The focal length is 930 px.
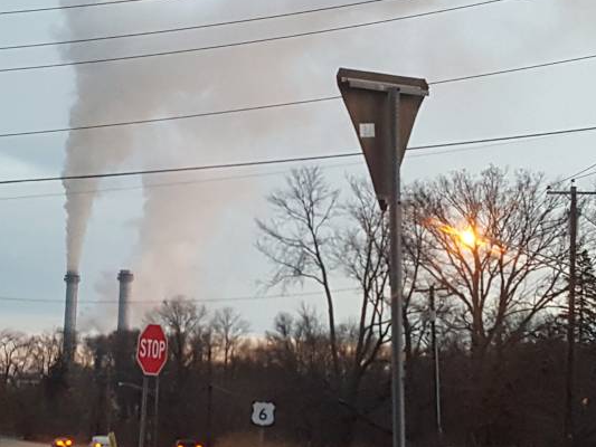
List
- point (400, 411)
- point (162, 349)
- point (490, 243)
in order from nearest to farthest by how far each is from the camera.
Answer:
1. point (400, 411)
2. point (162, 349)
3. point (490, 243)

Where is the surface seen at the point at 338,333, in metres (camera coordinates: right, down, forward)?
(3.26, 8.96, 76.30)

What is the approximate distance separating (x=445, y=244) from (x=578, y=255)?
8291 millimetres

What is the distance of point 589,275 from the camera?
5484cm

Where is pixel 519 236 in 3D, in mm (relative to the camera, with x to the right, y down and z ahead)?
(13520, 788, 57967)

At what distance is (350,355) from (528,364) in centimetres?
1857

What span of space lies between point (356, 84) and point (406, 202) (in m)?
53.8

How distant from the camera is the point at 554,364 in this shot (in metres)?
54.5

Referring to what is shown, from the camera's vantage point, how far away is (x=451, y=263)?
59291 millimetres

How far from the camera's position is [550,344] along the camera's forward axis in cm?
5503

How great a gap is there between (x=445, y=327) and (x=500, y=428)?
24.6ft

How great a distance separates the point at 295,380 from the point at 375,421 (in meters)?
7.34

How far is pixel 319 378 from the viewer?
220 ft

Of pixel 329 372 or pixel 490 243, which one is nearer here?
pixel 490 243

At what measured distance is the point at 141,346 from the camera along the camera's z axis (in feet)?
35.5

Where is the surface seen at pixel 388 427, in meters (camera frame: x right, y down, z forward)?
(6.02, 13.60, 62.66)

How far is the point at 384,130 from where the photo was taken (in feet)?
20.1

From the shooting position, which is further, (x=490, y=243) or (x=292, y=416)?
(x=292, y=416)

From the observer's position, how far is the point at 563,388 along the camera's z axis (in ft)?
175

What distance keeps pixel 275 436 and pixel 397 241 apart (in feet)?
227

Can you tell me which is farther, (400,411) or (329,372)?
(329,372)

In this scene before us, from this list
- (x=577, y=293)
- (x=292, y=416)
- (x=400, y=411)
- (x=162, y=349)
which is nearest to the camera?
(x=400, y=411)

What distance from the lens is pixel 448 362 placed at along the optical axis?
5882 cm
